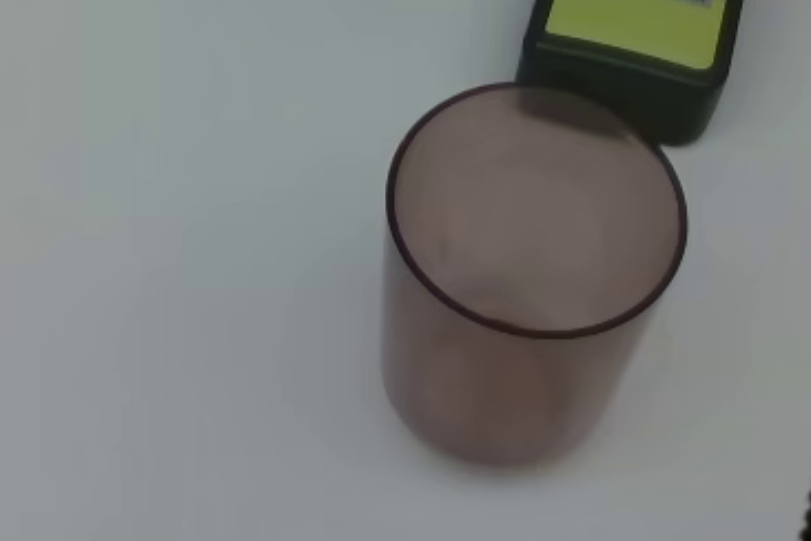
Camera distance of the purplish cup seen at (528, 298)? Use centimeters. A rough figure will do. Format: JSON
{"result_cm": 39}
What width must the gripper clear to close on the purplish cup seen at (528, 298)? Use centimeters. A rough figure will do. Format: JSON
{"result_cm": 6}
